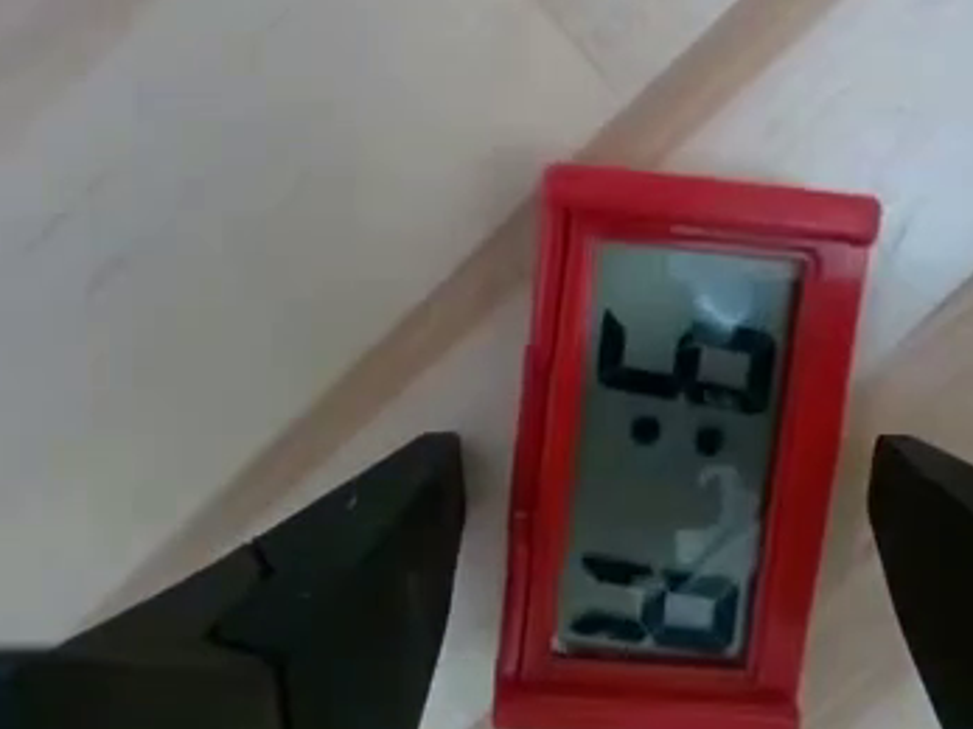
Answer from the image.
Input: will need to grip the small display at (688,321), how wide is it
A: 22 mm B: 35 mm C: 90 mm D: 57 mm
Output: A
Input: What's the span of the small display at (688,321) along its longest direction?
A: 23 mm B: 16 mm C: 48 mm D: 33 mm
Output: C
